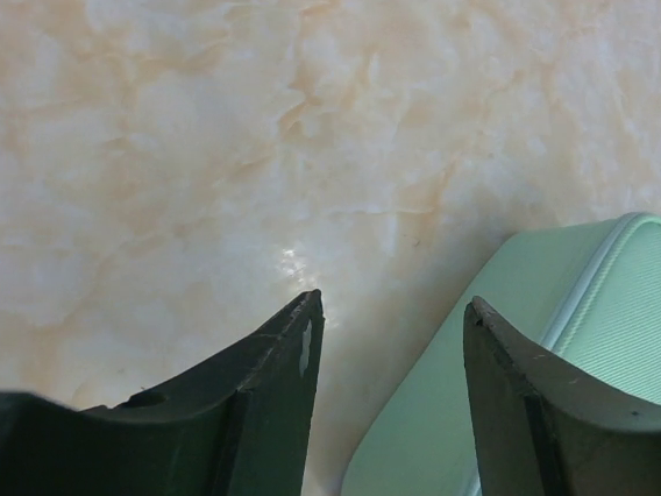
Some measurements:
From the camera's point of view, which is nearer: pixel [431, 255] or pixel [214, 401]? pixel [214, 401]
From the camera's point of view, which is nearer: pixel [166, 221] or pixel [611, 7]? pixel [166, 221]
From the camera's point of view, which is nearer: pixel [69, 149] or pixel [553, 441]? pixel [553, 441]
